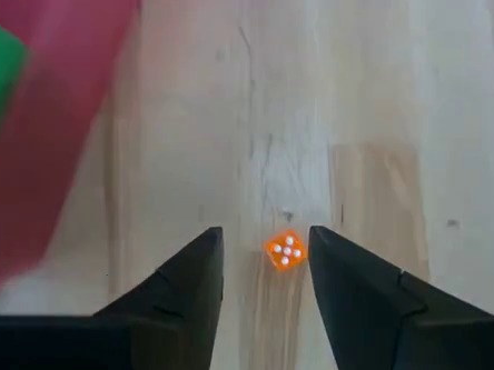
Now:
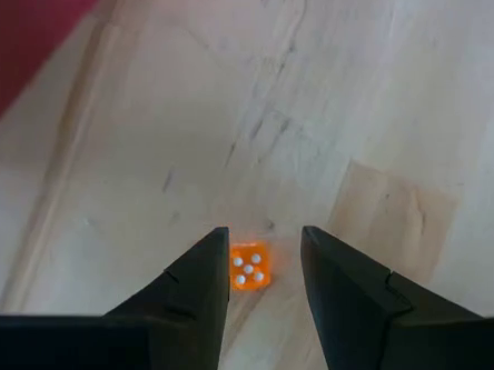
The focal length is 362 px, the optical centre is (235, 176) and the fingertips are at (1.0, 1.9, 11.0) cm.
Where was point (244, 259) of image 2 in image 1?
[281, 244]
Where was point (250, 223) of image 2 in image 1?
[273, 219]
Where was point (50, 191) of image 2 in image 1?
[116, 254]
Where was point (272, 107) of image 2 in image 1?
[255, 129]
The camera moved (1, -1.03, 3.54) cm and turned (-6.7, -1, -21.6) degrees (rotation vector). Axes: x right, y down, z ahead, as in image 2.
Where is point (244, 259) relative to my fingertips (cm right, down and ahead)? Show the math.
Match in image 1: (281, 244)
Lens distortion: small
Without the rotation = (281, 244) rotated by (6.7, 1, 21.6) degrees = (266, 215)
Disparity in y = 215 - 259 = -44 px
Pixels from centre = 215 - 176 = 39 px
Depth = (focal length * move down - pixels from centre * move ahead) / disparity = (362 * (-1.03) - 39 * 3.54) / (-44) = (-372.86 - 138.06) / (-44) = -510.92 / (-44) = 11.6 cm
Right of the camera = (x - centre x) * depth / focal length = (244 - 235) * 11.6 / 362 = 0.3 cm
Down from the camera = (y - centre y) * depth / focal length = (259 - 176) * 11.6 / 362 = 2.7 cm
Offset = (right, down, depth) - fingertips = (0.3, 2.7, 11.6) - (1.0, 1.9, 11.0) = (-0.7, 0.8, 0.6) cm
Would the fingertips close on that exact spot? yes
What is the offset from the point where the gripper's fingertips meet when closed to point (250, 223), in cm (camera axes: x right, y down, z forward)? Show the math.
Match in image 1: (273, 219)
Lens distortion: small
Without the rotation = (273, 219) rotated by (6.7, 1, 21.6) degrees = (268, 190)
Disparity in y = 190 - 223 = -33 px
Pixels from centre = 190 - 176 = 14 px
Depth = (focal length * move down - pixels from centre * move ahead) / disparity = (362 * (-1.03) - 14 * 3.54) / (-33) = (-372.86 - 49.56) / (-33) = -422.42 / (-33) = 12.8 cm
Right of the camera = (x - centre x) * depth / focal length = (250 - 235) * 12.8 / 362 = 0.5 cm
Down from the camera = (y - centre y) * depth / focal length = (223 - 176) * 12.8 / 362 = 1.7 cm
Offset = (right, down, depth) - fingertips = (0.5, 1.7, 12.8) - (1.0, 1.9, 11.0) = (-0.5, -0.2, 1.8) cm
Would the fingertips close on that exact spot? no
